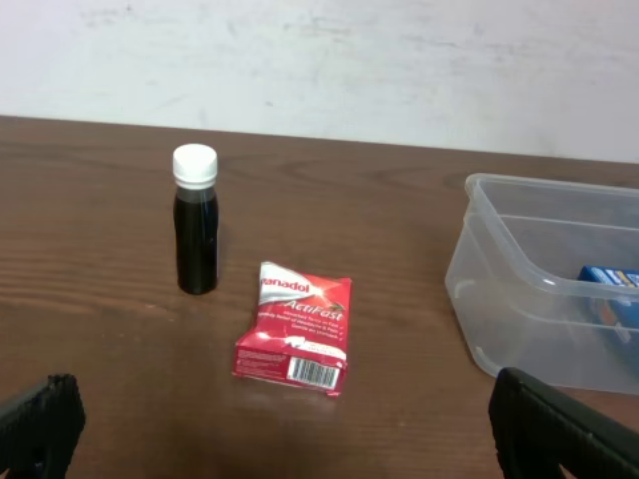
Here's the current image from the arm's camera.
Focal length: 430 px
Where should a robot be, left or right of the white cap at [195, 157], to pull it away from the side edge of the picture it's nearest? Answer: right
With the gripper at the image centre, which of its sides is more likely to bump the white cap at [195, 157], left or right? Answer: left
